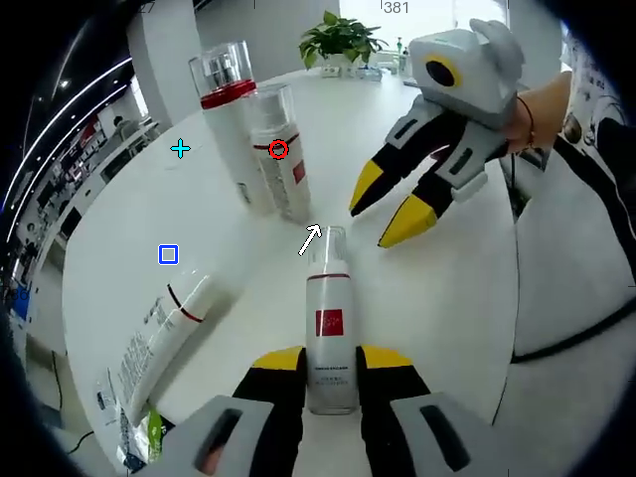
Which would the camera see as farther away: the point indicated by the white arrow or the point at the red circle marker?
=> point indicated by the white arrow
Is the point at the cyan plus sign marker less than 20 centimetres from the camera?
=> No
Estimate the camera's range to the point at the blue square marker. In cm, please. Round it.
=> 19
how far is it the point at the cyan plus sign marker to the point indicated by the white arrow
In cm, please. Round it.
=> 48
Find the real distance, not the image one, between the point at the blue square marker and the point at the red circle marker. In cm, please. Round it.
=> 18
